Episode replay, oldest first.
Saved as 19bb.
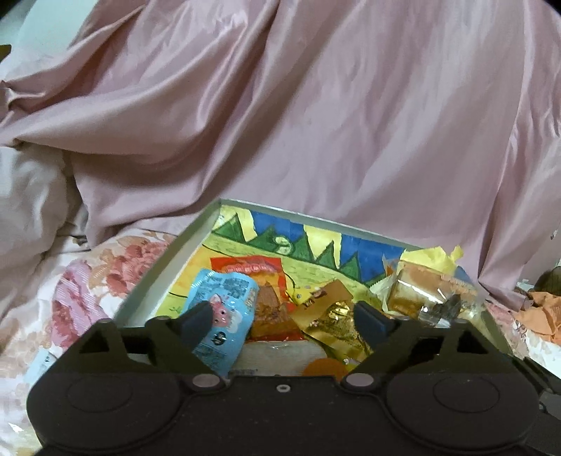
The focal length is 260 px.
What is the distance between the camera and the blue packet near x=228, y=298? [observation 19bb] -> 7.7 in
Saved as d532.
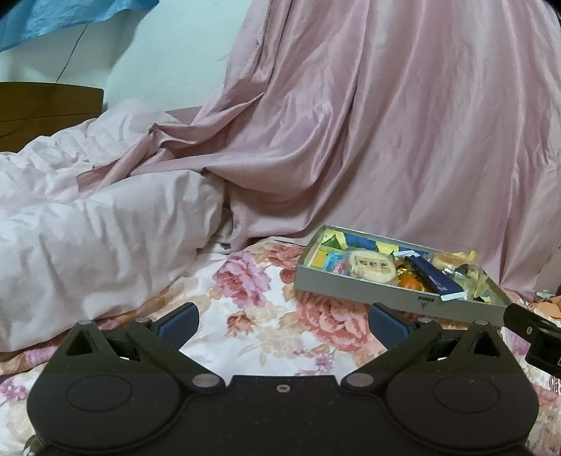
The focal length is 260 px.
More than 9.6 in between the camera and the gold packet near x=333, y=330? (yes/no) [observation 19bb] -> no
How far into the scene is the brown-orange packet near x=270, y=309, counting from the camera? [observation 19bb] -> 8.1 in
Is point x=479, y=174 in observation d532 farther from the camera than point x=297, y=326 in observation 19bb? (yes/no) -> yes
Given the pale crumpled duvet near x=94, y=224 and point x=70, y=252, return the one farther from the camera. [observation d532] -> the pale crumpled duvet near x=94, y=224
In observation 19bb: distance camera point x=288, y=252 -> 12.8 in
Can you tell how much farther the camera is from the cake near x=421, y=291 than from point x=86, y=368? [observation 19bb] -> 6.7 in
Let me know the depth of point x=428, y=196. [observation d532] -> 22.6 in
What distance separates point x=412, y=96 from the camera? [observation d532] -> 22.5 in
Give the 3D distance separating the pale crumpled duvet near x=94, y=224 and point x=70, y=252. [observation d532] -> 1.9 in
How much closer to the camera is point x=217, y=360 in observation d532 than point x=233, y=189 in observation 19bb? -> 6.0 in
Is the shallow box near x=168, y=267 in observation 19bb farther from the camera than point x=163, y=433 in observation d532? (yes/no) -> yes
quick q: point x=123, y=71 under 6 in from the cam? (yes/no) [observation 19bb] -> no
